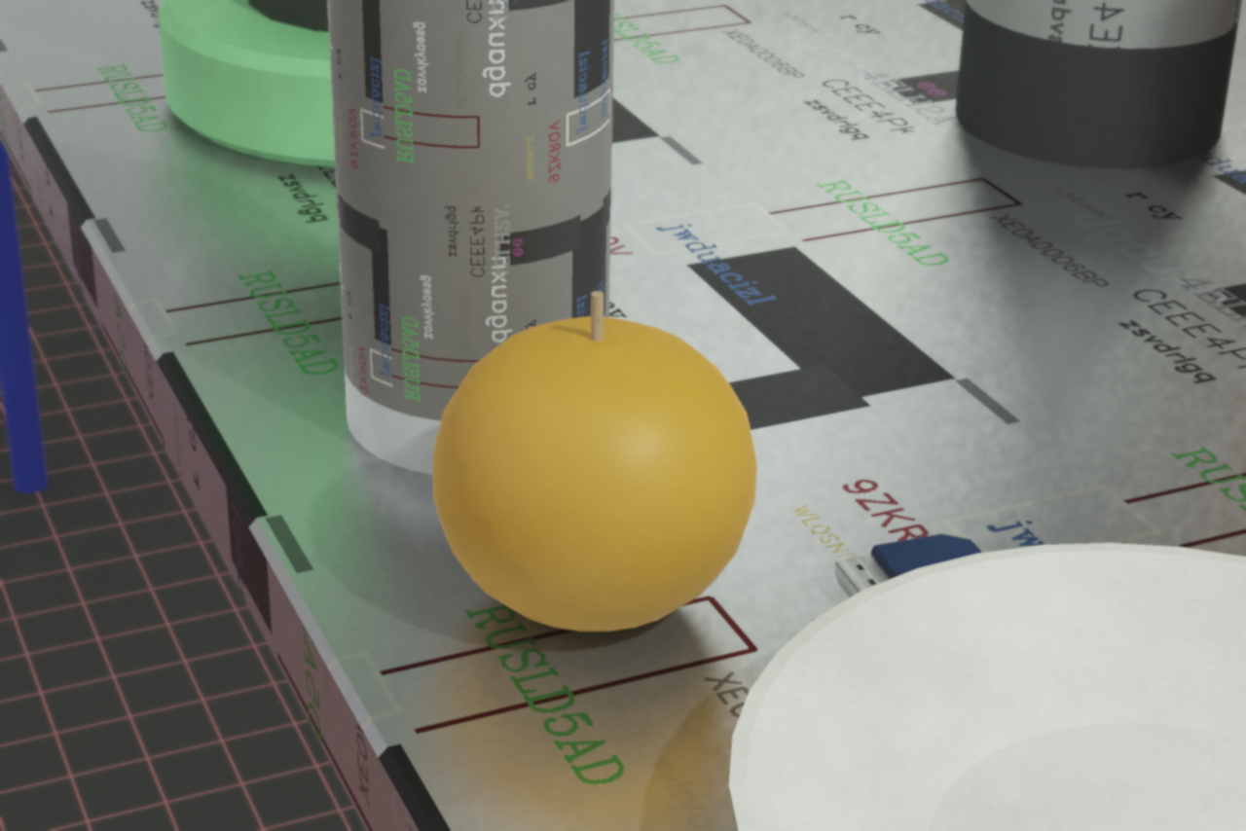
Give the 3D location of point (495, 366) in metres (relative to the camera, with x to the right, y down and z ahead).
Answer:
(-0.026, -0.010, 0.457)

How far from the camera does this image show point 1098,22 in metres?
0.69

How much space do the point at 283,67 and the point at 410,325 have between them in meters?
0.20

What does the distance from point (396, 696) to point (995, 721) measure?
12.0 centimetres

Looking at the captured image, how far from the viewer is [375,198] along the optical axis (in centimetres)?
50.6

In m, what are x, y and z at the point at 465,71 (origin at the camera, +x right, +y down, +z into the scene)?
(-0.034, -0.074, 0.483)

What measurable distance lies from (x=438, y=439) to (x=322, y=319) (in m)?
0.15

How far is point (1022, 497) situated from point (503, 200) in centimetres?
14.1

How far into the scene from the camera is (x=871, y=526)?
515 millimetres

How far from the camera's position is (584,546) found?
1.446ft

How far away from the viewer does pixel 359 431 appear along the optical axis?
543 mm

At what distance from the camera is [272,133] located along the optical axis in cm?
69.6

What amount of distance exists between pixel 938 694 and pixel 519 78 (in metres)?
0.16

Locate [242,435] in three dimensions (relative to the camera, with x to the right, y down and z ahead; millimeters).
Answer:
(-93, 5, 548)

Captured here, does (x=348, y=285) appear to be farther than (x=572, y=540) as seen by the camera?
Yes

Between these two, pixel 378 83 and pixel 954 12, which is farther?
pixel 954 12

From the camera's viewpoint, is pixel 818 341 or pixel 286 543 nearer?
pixel 286 543

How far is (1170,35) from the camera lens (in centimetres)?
69.2

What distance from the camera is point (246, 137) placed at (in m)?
0.70

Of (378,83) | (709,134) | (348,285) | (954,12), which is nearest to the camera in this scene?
(378,83)

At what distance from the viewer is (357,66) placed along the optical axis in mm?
494

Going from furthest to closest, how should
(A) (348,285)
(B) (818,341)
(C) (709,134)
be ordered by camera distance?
(C) (709,134) → (B) (818,341) → (A) (348,285)

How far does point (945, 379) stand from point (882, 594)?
0.14 metres
